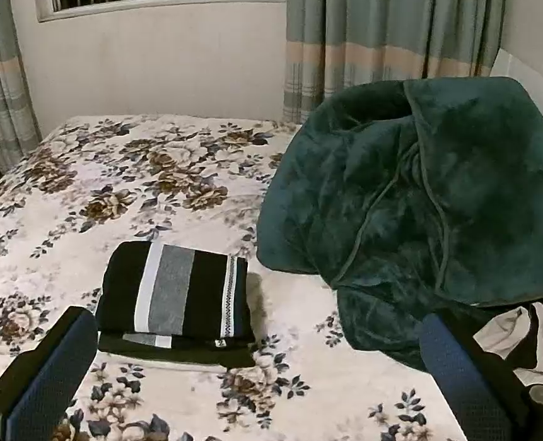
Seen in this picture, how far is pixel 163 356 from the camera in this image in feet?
2.31

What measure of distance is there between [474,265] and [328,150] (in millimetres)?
485

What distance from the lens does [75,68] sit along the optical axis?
1.75 m

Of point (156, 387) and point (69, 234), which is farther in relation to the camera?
point (69, 234)

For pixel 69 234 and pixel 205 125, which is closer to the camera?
pixel 69 234

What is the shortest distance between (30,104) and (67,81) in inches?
13.57

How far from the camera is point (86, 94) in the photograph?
1825 millimetres

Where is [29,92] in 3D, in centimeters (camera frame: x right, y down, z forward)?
(-141.4, -73.9, 187.5)

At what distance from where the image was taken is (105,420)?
2.011 feet

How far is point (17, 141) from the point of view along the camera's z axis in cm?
193.9

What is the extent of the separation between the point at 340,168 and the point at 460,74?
2.689 ft

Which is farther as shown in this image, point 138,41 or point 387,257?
point 138,41

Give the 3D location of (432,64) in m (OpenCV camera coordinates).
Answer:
(0.649, -0.610, 1.370)

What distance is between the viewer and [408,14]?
1.29 metres

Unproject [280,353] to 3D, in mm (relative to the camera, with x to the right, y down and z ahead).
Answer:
(19, 270, 762)

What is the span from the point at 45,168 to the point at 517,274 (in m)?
1.51

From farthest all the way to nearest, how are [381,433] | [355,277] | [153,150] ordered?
[153,150] → [355,277] → [381,433]

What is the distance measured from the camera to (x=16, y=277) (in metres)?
0.86

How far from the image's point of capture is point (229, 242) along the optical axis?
1.00 meters

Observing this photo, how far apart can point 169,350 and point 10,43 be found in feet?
6.30

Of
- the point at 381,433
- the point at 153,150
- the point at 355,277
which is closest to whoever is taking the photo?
the point at 381,433

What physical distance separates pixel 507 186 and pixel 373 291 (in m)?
0.39

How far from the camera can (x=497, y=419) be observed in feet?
0.25
